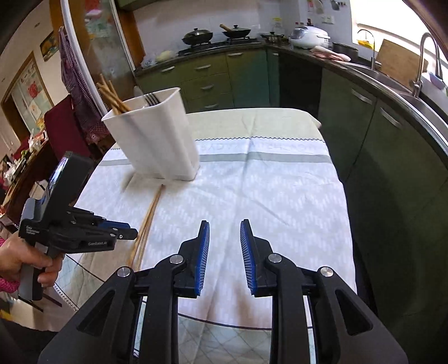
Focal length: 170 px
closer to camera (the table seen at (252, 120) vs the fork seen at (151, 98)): fork
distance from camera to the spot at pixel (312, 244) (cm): 20.3
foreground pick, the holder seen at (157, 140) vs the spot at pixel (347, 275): spot at pixel (347, 275)
